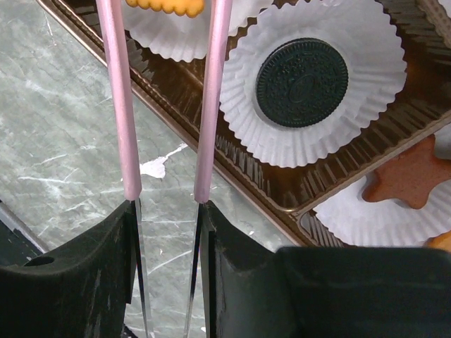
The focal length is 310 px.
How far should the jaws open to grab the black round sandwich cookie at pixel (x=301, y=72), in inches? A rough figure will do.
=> ~2 inches
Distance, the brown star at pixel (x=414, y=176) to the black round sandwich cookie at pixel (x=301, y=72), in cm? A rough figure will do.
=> ~9 centimetres
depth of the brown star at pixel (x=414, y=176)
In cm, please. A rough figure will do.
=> ~18 centimetres
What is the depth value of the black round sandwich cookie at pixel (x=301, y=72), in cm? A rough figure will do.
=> ~15 centimetres
